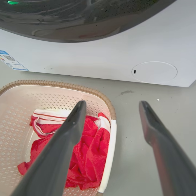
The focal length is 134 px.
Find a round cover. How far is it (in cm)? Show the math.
Position in the image: (154, 71)
Endpoints: (131, 70), (176, 74)
Size in pixels = √((176 - 131)² + (74 - 70)²) = 45 px
Actual size ≈ 12.2 cm
Depth = focal length × actual size / size in pixels = 134 × 12.2 / 45 = 36.3 cm
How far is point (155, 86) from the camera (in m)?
0.44
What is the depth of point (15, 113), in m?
0.38
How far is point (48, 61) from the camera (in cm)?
41.2
